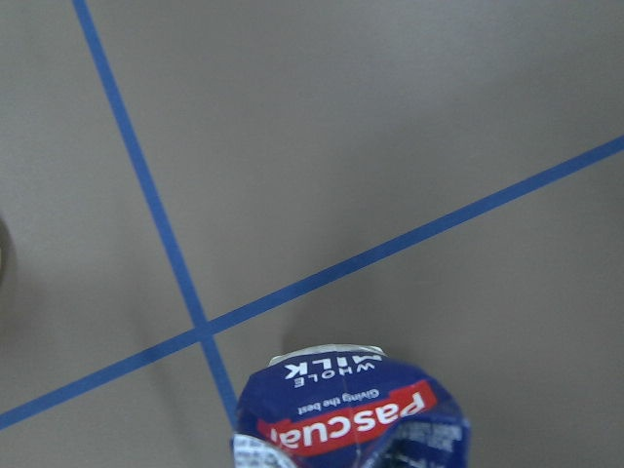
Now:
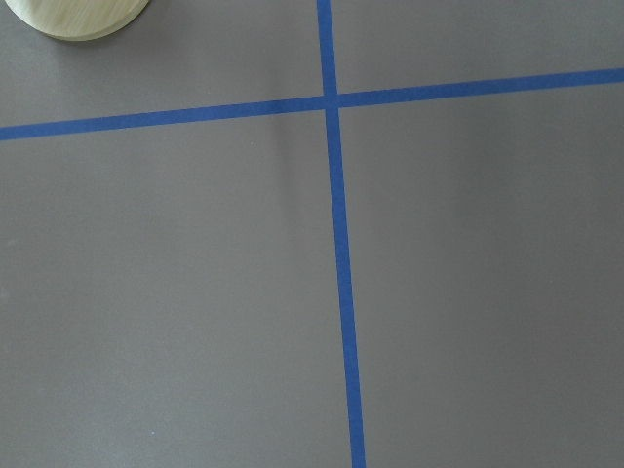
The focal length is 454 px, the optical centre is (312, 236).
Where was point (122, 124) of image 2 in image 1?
out of view
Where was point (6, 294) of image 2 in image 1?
out of view
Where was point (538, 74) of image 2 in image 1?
[390, 239]
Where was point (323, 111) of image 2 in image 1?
[198, 343]
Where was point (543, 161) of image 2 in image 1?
[427, 318]
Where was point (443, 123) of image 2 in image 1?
[319, 315]
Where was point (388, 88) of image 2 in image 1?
[255, 299]
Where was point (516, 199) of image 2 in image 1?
[417, 365]
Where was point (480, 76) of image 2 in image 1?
[338, 259]
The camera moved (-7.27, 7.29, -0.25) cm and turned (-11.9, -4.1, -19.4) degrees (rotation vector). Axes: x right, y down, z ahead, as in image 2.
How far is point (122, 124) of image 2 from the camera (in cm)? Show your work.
In image 1: out of view, so can't triangulate
Depth by eye ≈ 33.8 cm
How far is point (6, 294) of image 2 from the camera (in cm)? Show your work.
In image 1: out of view, so can't triangulate
Depth by eye ≈ 34.7 cm
